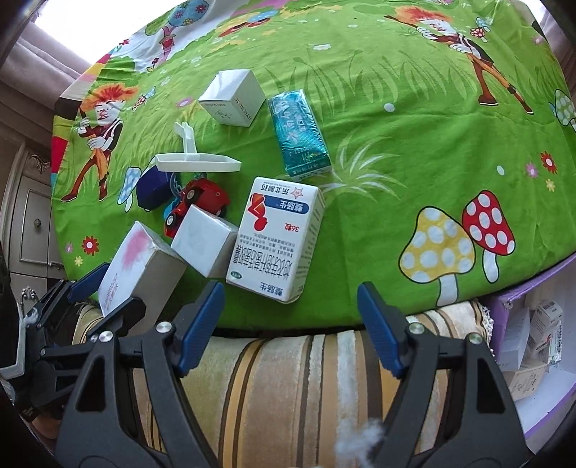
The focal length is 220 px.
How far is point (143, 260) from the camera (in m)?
0.128
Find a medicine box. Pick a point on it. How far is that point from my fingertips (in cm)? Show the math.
Where the fingertips would meet: pixel (293, 284), depth ~ 12.9 cm
Medicine box: pixel (277, 238), depth ~ 12.2 cm
Forward = object depth - fingertip depth = 12.2 - 12.9 = -0.7 cm
Right of the fingertips ~ -0.9 cm
Down from the fingertips ~ -2.8 cm
Straight-line distance = sqrt(forward**2 + right**2 + down**2) = sqrt((-0.7)**2 + (-0.9)**2 + (-2.8)**2) = 3.0 cm
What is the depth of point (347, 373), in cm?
9.8
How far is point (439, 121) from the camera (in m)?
0.150
